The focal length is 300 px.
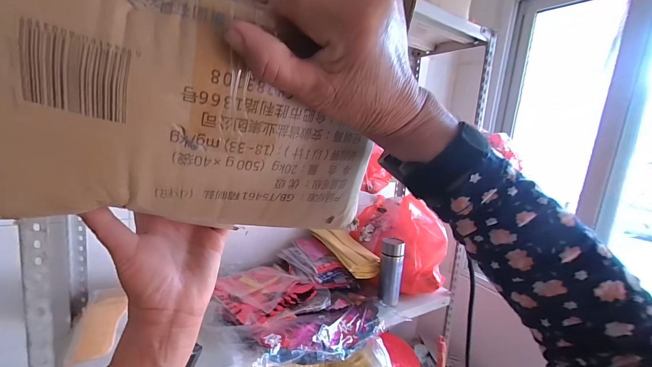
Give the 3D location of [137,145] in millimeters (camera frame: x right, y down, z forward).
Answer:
(-110, -22, 175)

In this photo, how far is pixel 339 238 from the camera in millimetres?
988

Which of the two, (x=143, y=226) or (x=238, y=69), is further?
(x=143, y=226)

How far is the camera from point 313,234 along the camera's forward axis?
1097 millimetres

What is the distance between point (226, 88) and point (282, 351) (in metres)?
0.563

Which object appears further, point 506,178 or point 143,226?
point 143,226

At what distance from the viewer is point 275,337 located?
0.690 metres

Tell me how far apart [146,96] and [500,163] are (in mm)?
221

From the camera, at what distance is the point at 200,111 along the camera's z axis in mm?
179

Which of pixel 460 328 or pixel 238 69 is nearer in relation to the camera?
pixel 238 69

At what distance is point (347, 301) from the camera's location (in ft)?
2.676

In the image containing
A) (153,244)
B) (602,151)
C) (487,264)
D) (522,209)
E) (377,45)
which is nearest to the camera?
(377,45)

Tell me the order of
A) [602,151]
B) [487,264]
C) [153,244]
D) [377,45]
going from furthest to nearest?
[602,151], [153,244], [487,264], [377,45]

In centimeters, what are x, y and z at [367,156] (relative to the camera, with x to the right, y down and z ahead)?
(3.8, -2.5, 27.6)

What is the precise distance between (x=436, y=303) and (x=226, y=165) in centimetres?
97.4

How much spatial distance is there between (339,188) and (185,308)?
0.547 ft

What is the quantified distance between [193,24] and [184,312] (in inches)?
8.69

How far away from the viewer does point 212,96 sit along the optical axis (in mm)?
176

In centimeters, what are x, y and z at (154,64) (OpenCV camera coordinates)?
(-9.2, -6.3, 16.0)

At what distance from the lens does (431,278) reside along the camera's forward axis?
951mm

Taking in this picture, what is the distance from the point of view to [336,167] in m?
0.255

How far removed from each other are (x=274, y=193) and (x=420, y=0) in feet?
2.819

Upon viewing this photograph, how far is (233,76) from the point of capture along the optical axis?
176 mm
